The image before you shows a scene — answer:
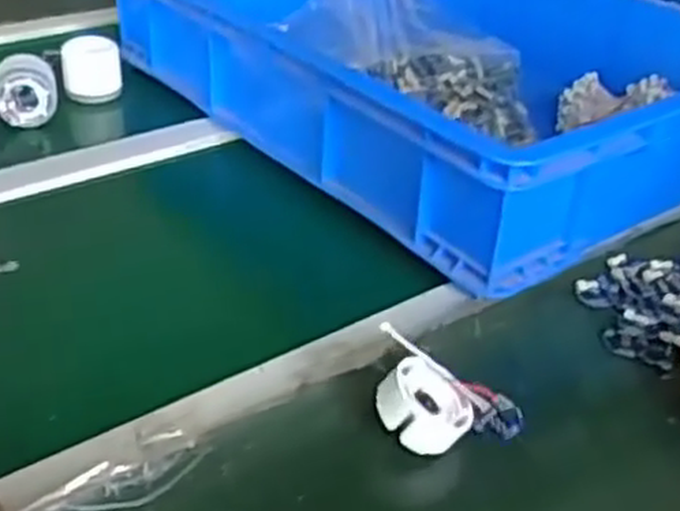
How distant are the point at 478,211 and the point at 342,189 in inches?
6.33

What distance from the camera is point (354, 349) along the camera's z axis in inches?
22.81

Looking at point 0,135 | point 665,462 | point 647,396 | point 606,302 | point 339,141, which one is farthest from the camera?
point 0,135

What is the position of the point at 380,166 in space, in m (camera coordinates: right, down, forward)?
(0.031, -0.070, 0.696)

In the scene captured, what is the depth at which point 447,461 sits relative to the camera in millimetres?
540

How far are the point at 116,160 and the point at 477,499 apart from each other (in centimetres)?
48.8

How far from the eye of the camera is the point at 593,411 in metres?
0.574

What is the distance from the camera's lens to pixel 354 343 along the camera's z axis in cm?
58.1

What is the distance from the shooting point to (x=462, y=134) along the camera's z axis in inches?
24.40

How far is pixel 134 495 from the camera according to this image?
47.2cm

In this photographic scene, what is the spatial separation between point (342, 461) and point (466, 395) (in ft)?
0.279

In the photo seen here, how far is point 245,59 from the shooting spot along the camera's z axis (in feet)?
2.687

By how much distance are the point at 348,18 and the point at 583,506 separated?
532 mm

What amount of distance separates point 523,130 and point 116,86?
0.421 metres

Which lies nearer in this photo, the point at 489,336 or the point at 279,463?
the point at 279,463

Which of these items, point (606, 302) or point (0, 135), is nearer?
point (606, 302)

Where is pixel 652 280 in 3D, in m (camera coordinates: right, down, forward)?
(0.233, 0.019, 0.668)

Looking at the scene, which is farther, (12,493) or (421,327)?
(421,327)

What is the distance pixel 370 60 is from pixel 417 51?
0.050 m

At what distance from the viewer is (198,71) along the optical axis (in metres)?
0.881

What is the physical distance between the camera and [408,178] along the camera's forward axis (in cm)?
66.8

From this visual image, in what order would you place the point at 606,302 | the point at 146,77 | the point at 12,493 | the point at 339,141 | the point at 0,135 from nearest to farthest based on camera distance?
the point at 12,493
the point at 606,302
the point at 339,141
the point at 0,135
the point at 146,77

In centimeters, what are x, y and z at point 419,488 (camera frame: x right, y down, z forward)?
(4.6, 13.6, 51.7)
